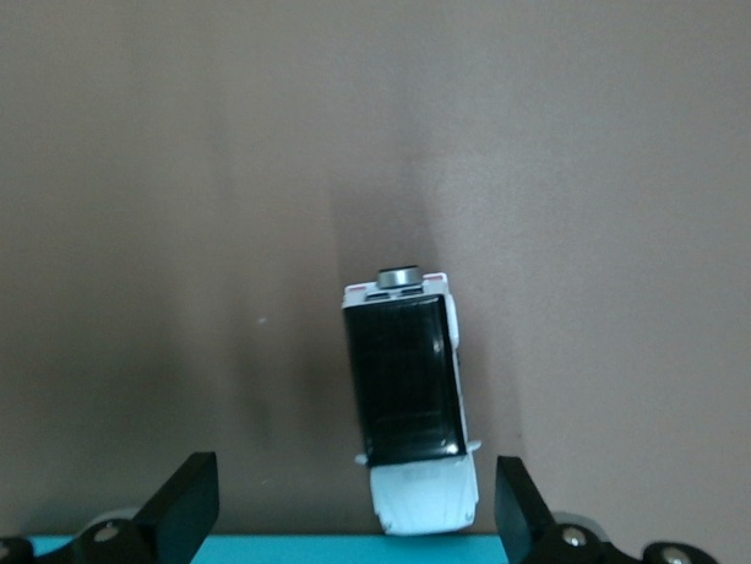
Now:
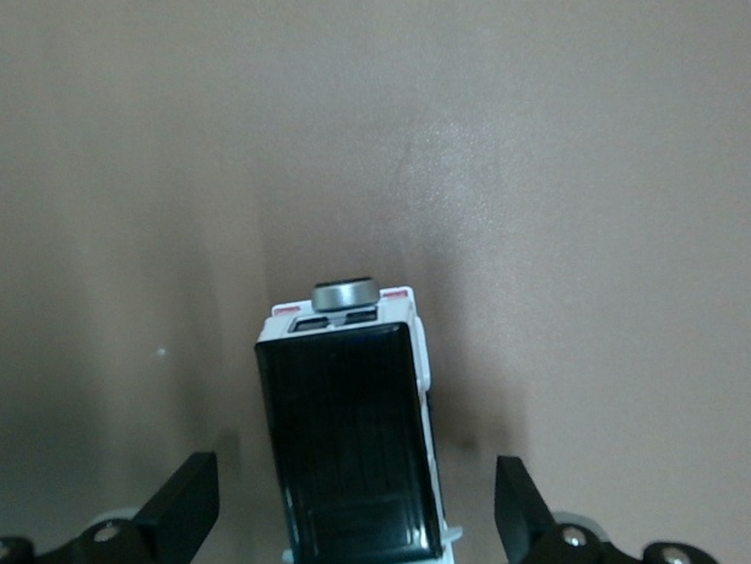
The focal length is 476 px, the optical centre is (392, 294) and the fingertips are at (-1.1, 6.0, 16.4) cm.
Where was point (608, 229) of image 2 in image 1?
[593, 231]
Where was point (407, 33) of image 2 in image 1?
[442, 88]
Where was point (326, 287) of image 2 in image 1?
[386, 272]
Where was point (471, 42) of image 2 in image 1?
[489, 93]
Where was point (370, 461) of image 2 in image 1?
[419, 385]
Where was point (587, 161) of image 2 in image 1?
[576, 180]
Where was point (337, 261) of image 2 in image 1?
[391, 254]
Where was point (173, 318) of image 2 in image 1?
[270, 295]
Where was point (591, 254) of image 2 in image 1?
[579, 249]
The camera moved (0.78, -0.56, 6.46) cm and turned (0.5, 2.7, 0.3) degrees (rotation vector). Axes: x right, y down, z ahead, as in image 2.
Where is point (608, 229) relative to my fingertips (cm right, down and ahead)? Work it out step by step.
Same point in image 1: (593, 231)
Lens distortion: small
Corrected for the turn = (593, 231) rotated by (-0.5, -2.7, -0.3) degrees = (567, 235)
Disparity in x = 567 - 608 = -41 px
Pixels from centre = 567 - 392 = 175 px
Depth = (focal length * move right - pixels from centre * move ahead) / disparity = (476 * 0.78 - 175 * 6.46) / (-41) = (371.28 - 1130.5) / (-41) = -759.22 / (-41) = 18.5 cm
Right of the camera = (x - centre x) * depth / focal length = (608 - 392) * 18.5 / 476 = 8.4 cm
Down from the camera = (y - centre y) * depth / focal length = (229 - 294) * 18.5 / 476 = -2.5 cm
Offset = (right, down, depth) - fingertips = (8.4, -2.5, 18.5) - (-1.1, 6.0, 16.4) = (9.5, -8.5, 2.1) cm
Between the fingers? no
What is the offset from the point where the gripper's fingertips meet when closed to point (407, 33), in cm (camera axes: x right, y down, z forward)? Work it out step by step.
Same point in image 1: (442, 88)
Lens distortion: small
Corrected for the turn = (442, 88) rotated by (-0.5, -2.7, -0.3) degrees = (418, 93)
Disparity in y = 93 - 33 = 60 px
Pixels from centre = 93 - 294 = -201 px
Depth = (focal length * move down - pixels from centre * move ahead) / disparity = (476 * (-0.56) - (-201) * 6.46) / 60 = (-266.56 - (-1298.46)) / 60 = 1031.9 / 60 = 17.2 cm
Right of the camera = (x - centre x) * depth / focal length = (407 - 392) * 17.2 / 476 = 0.5 cm
Down from the camera = (y - centre y) * depth / focal length = (33 - 294) * 17.2 / 476 = -9.4 cm
Offset = (right, down, depth) - fingertips = (0.5, -9.4, 17.2) - (-1.1, 6.0, 16.4) = (1.6, -15.4, 0.8) cm
Between the fingers? no
